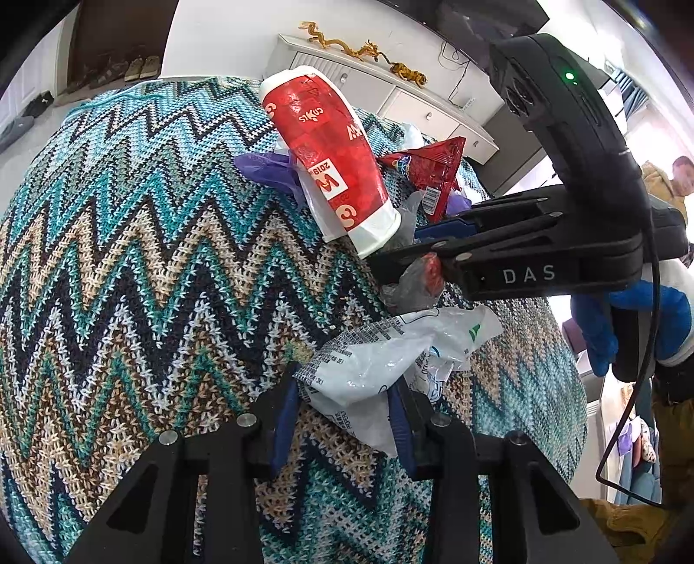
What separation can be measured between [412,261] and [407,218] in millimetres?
40

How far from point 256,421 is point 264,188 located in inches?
5.53

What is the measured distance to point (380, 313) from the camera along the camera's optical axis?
6.06 inches

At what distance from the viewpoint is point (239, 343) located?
110 mm

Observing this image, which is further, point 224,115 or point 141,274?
point 224,115

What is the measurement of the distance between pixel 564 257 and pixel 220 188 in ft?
0.570

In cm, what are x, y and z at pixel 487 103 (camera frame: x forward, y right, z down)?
(144.9, 116.5, -158.7)

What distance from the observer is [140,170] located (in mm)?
118

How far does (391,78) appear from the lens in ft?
3.283

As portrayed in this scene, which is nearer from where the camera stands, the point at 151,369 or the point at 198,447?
the point at 198,447

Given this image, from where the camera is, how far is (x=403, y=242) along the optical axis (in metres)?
0.158

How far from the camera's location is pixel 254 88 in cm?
21.6

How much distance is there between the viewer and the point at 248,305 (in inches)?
4.70

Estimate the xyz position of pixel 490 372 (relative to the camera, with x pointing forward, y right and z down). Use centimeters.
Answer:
(17.7, 11.3, 5.5)

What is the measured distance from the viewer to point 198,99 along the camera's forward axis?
0.566ft

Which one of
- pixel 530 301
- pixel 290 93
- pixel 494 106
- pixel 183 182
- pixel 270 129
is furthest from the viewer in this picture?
pixel 494 106

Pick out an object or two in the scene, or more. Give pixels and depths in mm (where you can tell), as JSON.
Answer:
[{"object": "crumpled white plastic wrapper", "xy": [382, 361], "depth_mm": 99}, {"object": "purple glove", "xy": [269, 169], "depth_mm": 144}, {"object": "round table", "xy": [107, 260]}, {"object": "white sideboard", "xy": [391, 96], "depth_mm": 1114}]

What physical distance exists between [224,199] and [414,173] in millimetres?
162
